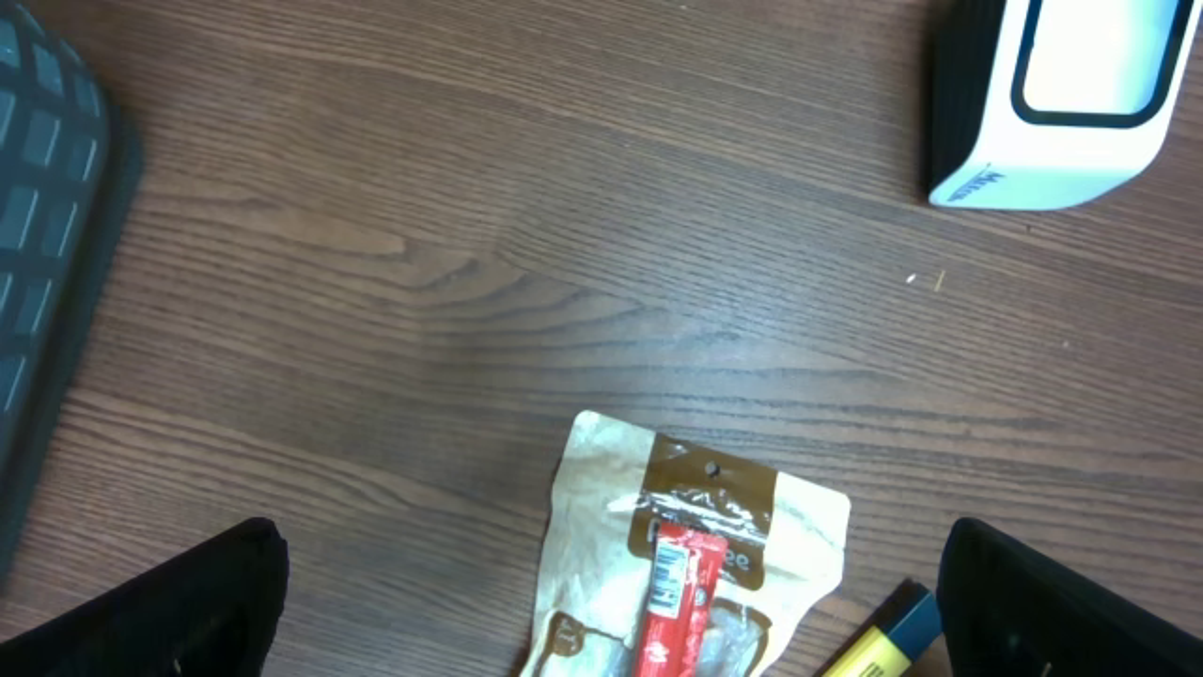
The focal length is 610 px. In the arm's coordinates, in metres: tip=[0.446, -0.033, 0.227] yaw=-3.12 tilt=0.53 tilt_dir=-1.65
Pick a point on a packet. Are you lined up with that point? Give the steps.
Packet: at (641, 480)
Where the gripper would land: (577, 433)
Gap right in the picture ~ 0.034 m
Gap up in the picture ~ -0.023 m
Picture right, in the arm's axes = (cos(yaw), sin(yaw)) = (cos(-3.12), sin(-3.12)) = (-1.000, -0.022)
Picture up, in the arm's axes = (-sin(yaw), cos(yaw)) = (0.022, -1.000)
Move = gap right * picture right + gap up * picture up = 0.034 * (-1.000, -0.022) + (-0.023) * (0.022, -1.000) = (-0.035, 0.022) m
New position = tip + move = (0.446, -0.033) + (-0.035, 0.022) = (0.411, -0.011) m
Length of the move = sqrt((-0.035)**2 + 0.022**2) = 0.041 m
Lined up (within 0.02 m)? 0.041 >= 0.02, so no
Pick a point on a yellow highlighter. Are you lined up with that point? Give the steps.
Yellow highlighter: at (899, 636)
Where the gripper would land: (577, 433)
Gap right in the picture ~ 0.168 m
Gap up in the picture ~ -0.103 m
Picture right, in the arm's axes = (cos(yaw), sin(yaw)) = (cos(-3.12), sin(-3.12)) = (-1.000, -0.022)
Picture up, in the arm's axes = (-sin(yaw), cos(yaw)) = (0.022, -1.000)
Move = gap right * picture right + gap up * picture up = 0.168 * (-1.000, -0.022) + (-0.103) * (0.022, -1.000) = (-0.170, 0.099) m
New position = tip + move = (0.446, -0.033) + (-0.170, 0.099) = (0.276, 0.066) m
Length of the move = sqrt((-0.170)**2 + 0.099**2) = 0.197 m
Lined up (within 0.02 m)? 0.197 >= 0.02, so no
